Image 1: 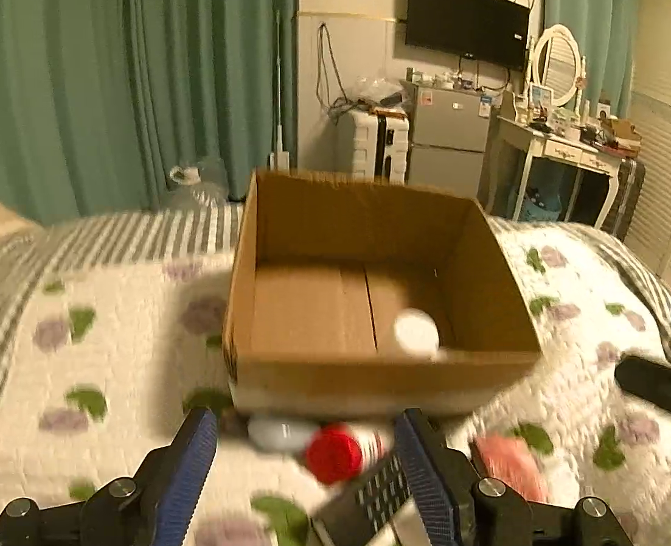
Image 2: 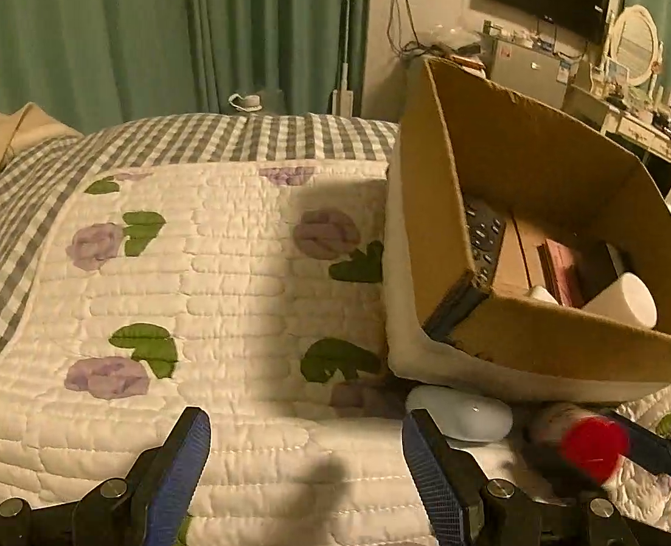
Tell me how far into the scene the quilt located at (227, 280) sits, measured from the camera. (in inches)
roughly 8.5 inches
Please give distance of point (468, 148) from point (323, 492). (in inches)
roughly 9.7 inches
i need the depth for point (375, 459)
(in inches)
roughly 5.4 inches
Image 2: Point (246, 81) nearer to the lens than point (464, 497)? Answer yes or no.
no
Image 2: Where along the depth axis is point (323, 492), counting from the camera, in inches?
roughly 4.9 inches
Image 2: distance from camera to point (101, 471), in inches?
roughly 4.5 inches
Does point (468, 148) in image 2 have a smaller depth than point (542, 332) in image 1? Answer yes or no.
yes
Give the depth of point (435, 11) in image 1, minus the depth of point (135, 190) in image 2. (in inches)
51.3 inches
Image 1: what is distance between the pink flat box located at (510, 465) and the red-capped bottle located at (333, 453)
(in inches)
roughly 5.2 inches
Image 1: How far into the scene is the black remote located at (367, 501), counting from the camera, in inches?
roughly 7.4 inches
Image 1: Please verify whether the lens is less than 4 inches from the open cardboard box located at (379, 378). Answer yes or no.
no
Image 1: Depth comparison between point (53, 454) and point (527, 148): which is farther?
point (527, 148)
